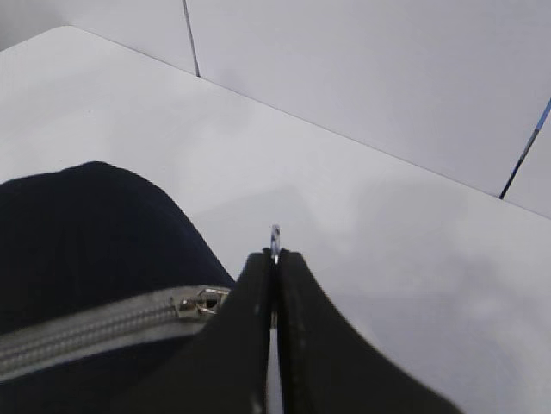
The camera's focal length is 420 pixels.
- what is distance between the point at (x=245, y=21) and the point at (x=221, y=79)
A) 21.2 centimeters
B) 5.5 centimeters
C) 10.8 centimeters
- C
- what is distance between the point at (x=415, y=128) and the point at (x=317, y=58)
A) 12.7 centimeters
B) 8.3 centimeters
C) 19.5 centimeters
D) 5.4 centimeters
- A
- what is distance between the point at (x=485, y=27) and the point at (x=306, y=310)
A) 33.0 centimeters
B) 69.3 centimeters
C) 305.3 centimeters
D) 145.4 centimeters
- A
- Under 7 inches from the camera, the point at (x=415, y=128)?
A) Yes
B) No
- B
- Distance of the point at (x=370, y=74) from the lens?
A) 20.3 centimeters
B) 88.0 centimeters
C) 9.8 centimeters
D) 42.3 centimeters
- D
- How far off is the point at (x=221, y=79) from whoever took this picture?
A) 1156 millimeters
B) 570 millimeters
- B
